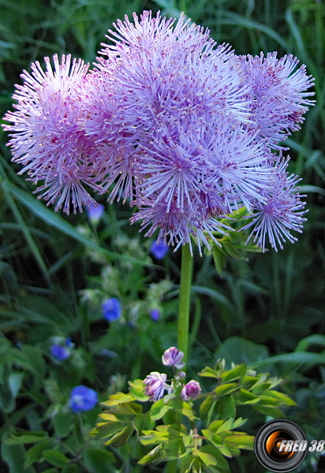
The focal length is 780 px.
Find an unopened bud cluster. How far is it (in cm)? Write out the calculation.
Location: (161, 378)
Endpoints: (144, 389), (184, 374)
Size in pixels = √((184 − 144)² + (389 − 374)²) = 43 px
Physical size ≈ 1.1 cm
Depth = focal length × physical size / size in pixels = 780 × 1.1 / 43 = 20.0 cm
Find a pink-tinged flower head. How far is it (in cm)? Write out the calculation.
Location: (278, 212)
Endpoints: (263, 251), (287, 159)
Size in pixels = √((287 − 263)² + (251 − 159)²) = 95 px
Physical size ≈ 2.3 cm
Depth = focal length × physical size / size in pixels = 780 × 2.3 / 95 = 18.9 cm
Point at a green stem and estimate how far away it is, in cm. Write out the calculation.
Location: (184, 300)
Endpoints: (184, 360), (187, 243)
Size in pixels = √((187 − 184)² + (360 − 243)²) = 117 px
Physical size ≈ 3.1 cm
Depth = focal length × physical size / size in pixels = 780 × 3.1 / 117 = 20.7 cm
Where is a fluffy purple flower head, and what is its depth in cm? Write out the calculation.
Location: (276, 94)
Endpoints: (269, 53), (282, 147)
Size in pixels = √((282 − 269)² + (147 − 53)²) = 95 px
Physical size ≈ 2.4 cm
Depth = focal length × physical size / size in pixels = 780 × 2.4 / 95 = 19.7 cm
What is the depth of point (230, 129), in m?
0.180
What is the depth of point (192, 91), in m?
0.176
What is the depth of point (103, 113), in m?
0.178
